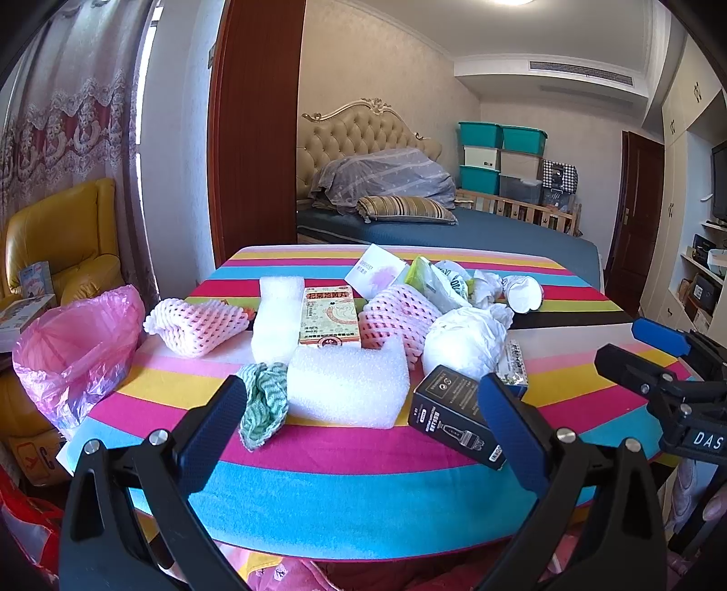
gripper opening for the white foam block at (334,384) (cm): 8.4
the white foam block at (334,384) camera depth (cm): 18.1
